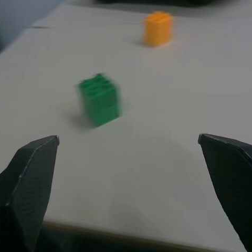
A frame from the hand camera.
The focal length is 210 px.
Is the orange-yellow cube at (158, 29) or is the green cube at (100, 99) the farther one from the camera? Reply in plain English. Depth comparison of the orange-yellow cube at (158, 29) and the green cube at (100, 99): the farther is the orange-yellow cube.
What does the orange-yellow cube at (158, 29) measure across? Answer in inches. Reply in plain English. For the orange-yellow cube at (158, 29), the width is 1.7 inches.
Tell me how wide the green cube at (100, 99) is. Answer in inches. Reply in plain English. The real width of the green cube at (100, 99) is roughly 1.6 inches.
